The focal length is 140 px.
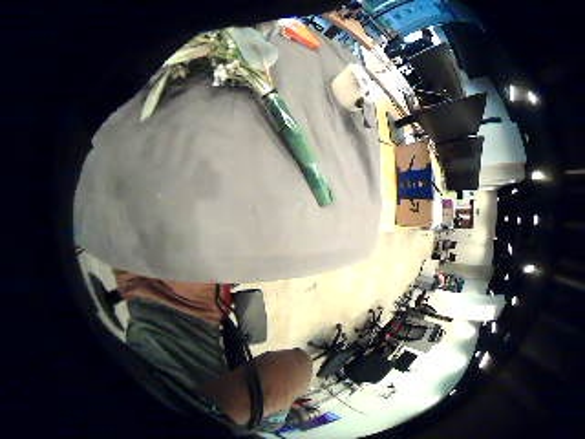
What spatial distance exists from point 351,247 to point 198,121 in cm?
40.6

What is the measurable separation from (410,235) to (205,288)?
338.4 centimetres

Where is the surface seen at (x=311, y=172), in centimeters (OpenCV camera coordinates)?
(3.0, -4.9, 25.1)

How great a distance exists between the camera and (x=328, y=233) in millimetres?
287

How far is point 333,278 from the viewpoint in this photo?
1.351 meters

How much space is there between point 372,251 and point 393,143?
0.495 m

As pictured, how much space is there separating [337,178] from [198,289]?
0.479m

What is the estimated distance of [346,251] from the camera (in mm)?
313

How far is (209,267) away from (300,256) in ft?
0.522

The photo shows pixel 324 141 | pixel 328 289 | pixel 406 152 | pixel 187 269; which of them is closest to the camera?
pixel 187 269

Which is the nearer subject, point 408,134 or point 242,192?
point 242,192

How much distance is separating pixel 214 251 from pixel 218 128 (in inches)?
7.46

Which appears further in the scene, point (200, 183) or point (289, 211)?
point (289, 211)

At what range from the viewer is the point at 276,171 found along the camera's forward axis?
0.778 feet

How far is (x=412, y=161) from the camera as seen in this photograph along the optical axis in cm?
46.1

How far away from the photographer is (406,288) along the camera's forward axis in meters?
2.534

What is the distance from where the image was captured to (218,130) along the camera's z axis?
0.627 feet

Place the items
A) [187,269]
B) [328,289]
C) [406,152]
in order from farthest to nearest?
[328,289]
[406,152]
[187,269]

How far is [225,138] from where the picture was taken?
0.646ft

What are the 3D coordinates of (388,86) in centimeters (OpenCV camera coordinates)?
(56.0, -68.2, 59.0)

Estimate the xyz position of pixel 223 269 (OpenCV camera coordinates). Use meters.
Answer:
(-0.110, 0.108, 0.190)

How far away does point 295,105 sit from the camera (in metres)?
0.257

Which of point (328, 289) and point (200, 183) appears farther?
point (328, 289)
